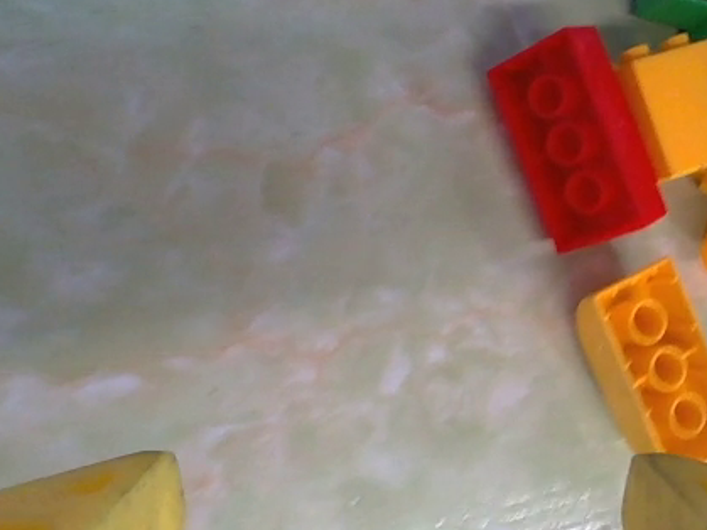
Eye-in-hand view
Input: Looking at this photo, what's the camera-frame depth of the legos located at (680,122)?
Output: 20 centimeters.
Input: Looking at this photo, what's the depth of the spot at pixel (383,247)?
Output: 21 centimeters.
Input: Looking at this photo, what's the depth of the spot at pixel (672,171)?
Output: 20 centimeters.
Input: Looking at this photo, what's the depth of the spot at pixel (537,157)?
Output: 21 centimeters.
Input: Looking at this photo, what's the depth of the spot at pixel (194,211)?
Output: 20 centimeters.
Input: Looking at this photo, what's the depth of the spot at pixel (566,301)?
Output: 22 centimeters.
